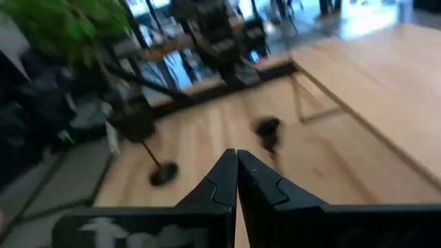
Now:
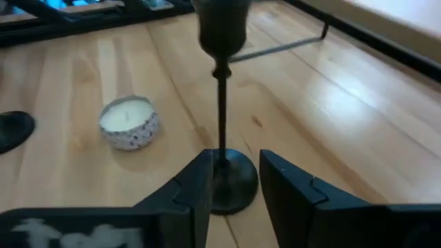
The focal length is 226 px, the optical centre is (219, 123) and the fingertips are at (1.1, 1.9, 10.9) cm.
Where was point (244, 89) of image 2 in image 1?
[310, 145]
